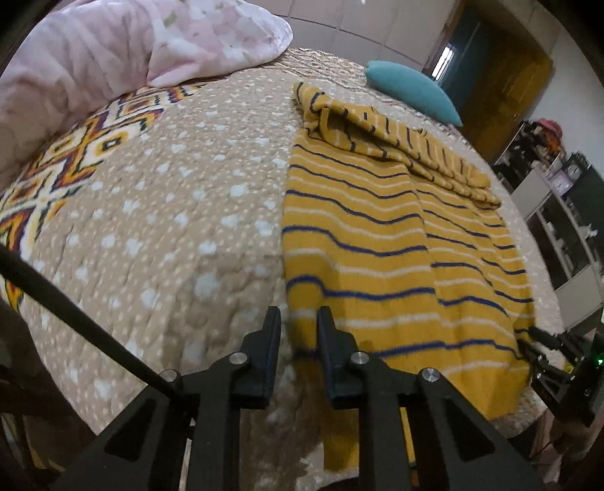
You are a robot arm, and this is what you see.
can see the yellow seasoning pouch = Nope.
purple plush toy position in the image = No purple plush toy in this image.
shallower of the surface at (424,261) and the surface at (296,184) = surface at (424,261)
the surface at (207,317) or the mustard knit sweater at (396,234) nearer camera = surface at (207,317)
the surface at (343,143) observed depth (mm) = 265
